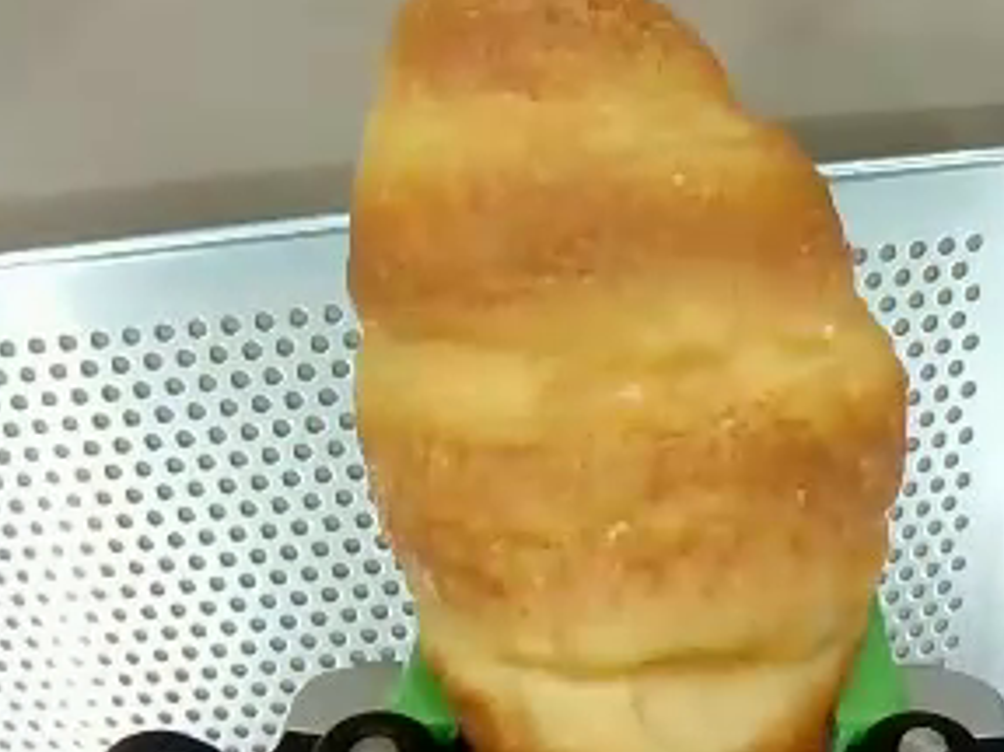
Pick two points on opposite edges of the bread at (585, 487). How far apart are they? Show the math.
True size: about 4.7 cm
Endpoints: (376, 495), (900, 476)
Apparent size = sqrt((900 - 376)^2 + (495 - 476)^2) = 524 px
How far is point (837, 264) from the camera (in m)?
0.111
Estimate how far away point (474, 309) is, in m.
0.104
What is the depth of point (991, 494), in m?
0.343
